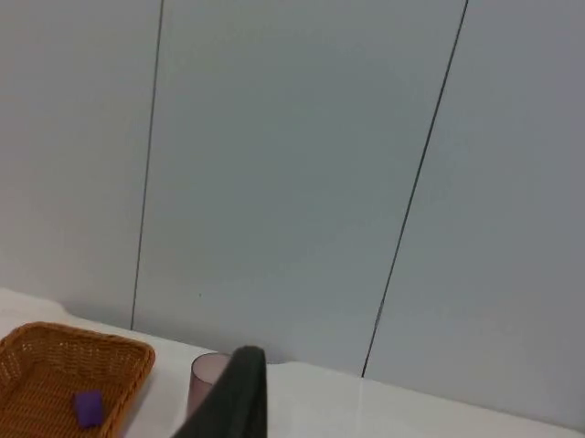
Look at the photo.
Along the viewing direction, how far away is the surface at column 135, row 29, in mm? It's 788 millimeters away.
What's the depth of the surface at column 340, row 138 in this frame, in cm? Close to 79.7 centimeters.
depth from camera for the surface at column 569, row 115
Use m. It's roughly 0.740 meters from the lens.
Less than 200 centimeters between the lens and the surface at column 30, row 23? Yes.
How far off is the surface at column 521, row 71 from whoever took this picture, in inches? The depth is 28.7 inches.
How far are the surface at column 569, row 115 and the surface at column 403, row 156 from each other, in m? Somewhere around 0.217 meters.
